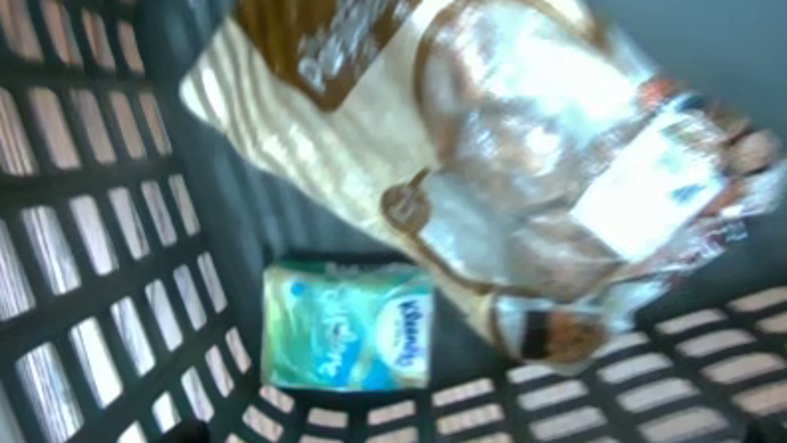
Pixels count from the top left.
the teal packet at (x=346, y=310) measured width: 72 mm.
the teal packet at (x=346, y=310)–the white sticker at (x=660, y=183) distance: 143 mm.
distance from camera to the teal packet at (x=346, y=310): 281 mm.
